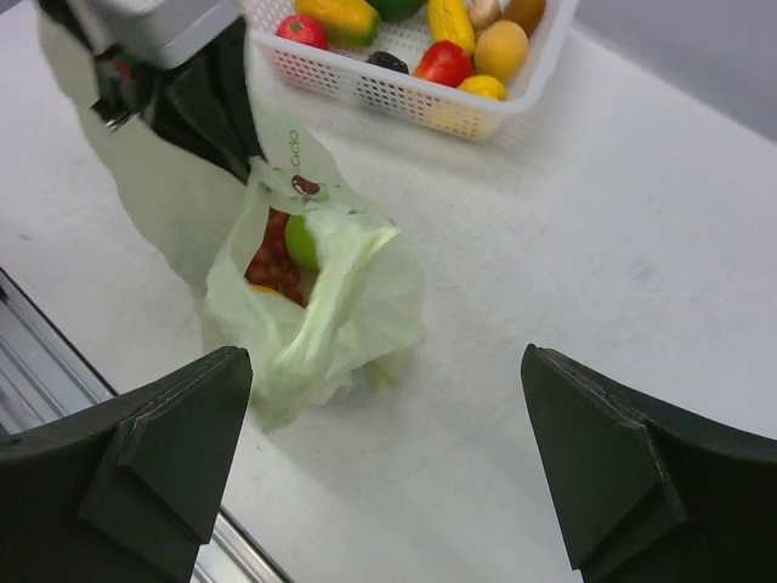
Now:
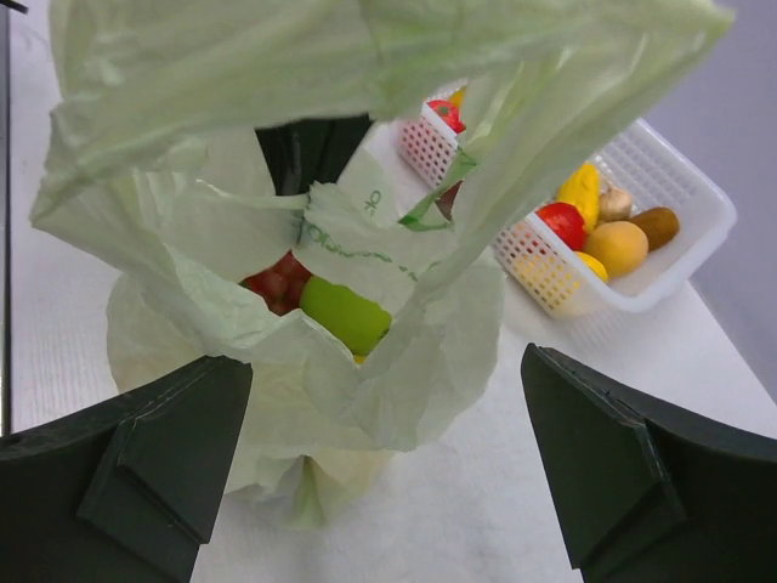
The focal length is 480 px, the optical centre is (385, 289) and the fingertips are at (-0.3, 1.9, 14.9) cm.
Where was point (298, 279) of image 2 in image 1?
[273, 242]
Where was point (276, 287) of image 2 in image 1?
[262, 256]
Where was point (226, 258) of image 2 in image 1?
[234, 264]
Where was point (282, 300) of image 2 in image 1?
[273, 261]
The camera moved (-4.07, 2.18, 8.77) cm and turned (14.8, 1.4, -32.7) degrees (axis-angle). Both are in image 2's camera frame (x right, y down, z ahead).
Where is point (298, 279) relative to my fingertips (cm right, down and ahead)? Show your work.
Match in image 1: (273, 242)
Lens distortion: small
Corrected for the turn = (273, 242) rotated by (-14.8, -1.4, 32.7) degrees = (271, 304)
Shift in x = 271 - 298 = -27 px
Pixels from centre = 271 - 385 = -114 px
Depth = (focal length * move right - pixels from centre * move ahead) / shift = (480 * (-4.07) - (-114) * 8.77) / (-27) = (-1953.6 - (-999.78)) / (-27) = -953.82 / (-27) = 35.3 cm
Right of the camera = (x - centre x) * depth / focal length = (298 - 385) * 35.3 / 480 = -6.4 cm
Down from the camera = (y - centre y) * depth / focal length = (279 - 289) * 35.3 / 480 = -0.7 cm
From the fingertips = (right, down, depth) - fingertips = (-6.4, -0.7, 35.3) - (-0.3, 1.9, 14.9) = (-6.1, -2.6, 20.4) cm
Between the fingers? no
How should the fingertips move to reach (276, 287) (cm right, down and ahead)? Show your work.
Match in image 1: (262, 256)
Lens distortion: small
Corrected for the turn = (262, 256) rotated by (-14.8, -1.4, 32.7) degrees = (253, 309)
Shift in x = 253 - 276 = -23 px
Pixels from centre = 253 - 385 = -132 px
Depth = (focal length * move right - pixels from centre * move ahead) / shift = (480 * (-4.07) - (-132) * 8.77) / (-23) = (-1953.6 - (-1157.64)) / (-23) = -795.96 / (-23) = 34.6 cm
Right of the camera = (x - centre x) * depth / focal length = (276 - 385) * 34.6 / 480 = -7.9 cm
Down from the camera = (y - centre y) * depth / focal length = (287 - 289) * 34.6 / 480 = -0.1 cm
From the fingertips = (right, down, depth) - fingertips = (-7.9, -0.1, 34.6) - (-0.3, 1.9, 14.9) = (-7.6, -2.0, 19.7) cm
Between the fingers? no
